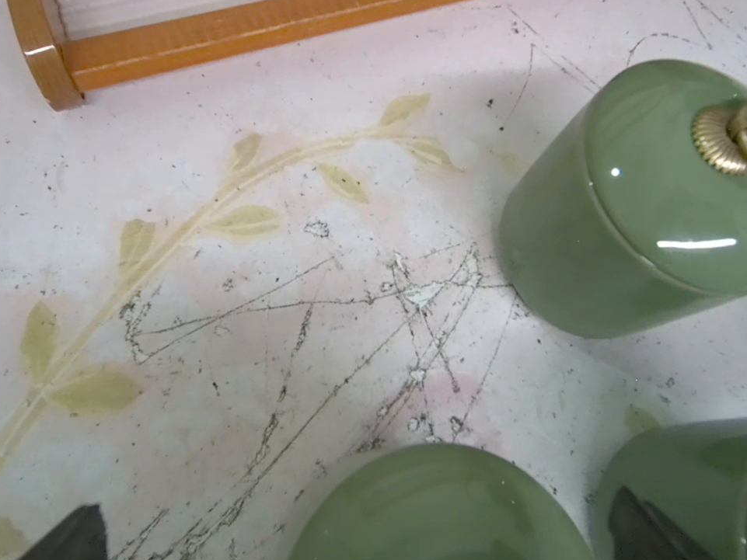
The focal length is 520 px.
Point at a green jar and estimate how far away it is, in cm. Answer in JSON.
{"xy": [656, 221], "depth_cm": 14.8}
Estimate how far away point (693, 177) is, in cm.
14.8
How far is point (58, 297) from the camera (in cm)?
19.2
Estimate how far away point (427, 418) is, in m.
0.197
